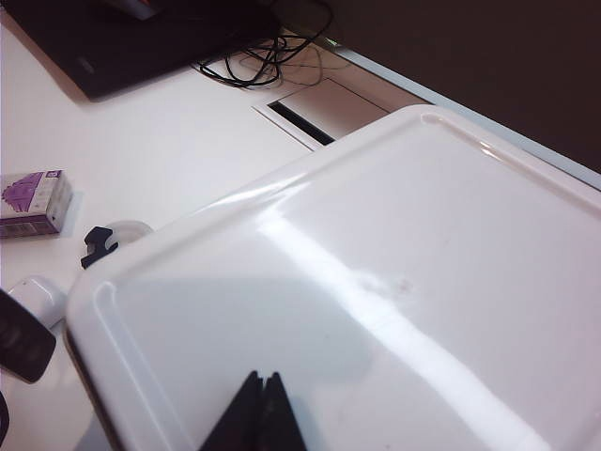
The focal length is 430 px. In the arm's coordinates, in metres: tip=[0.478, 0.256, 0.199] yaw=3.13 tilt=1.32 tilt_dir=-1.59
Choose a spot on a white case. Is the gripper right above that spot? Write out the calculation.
White case: pixel (37, 294)
Spot straight below the gripper: (269, 433)
Gap right in the image ≈ -0.170 m
Gap up in the image ≈ 0.124 m
Image right, in the arm's axes = (cos(yaw), sin(yaw)) = (cos(3.13), sin(3.13)) = (-1.000, 0.012)
Image up, in the arm's axes = (-sin(yaw), cos(yaw)) = (-0.012, -1.000)
Move = gap right · image right + gap up · image up = -0.170 · (-1.000, 0.012) + 0.124 · (-0.012, -1.000) = (0.169, -0.126) m
New position = tip + move = (0.478, 0.256) + (0.169, -0.126) = (0.647, 0.130) m
Distance to move = √(0.169² + (-0.126)²) = 0.211 m
Lined up (within 0.02 m)? 0.211 ≥ 0.02, so no
